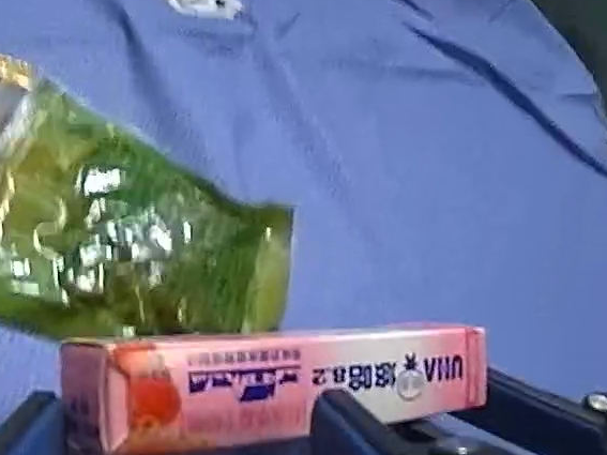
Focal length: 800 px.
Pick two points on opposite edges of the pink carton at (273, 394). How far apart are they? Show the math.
Real span: about 2.1 cm
Endpoints: (271, 334), (276, 439)
Span in the image = sqrt((276 - 271)^2 + (439 - 334)^2) = 105 px
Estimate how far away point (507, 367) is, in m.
0.267
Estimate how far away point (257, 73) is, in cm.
29.0
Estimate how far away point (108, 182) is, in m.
0.211
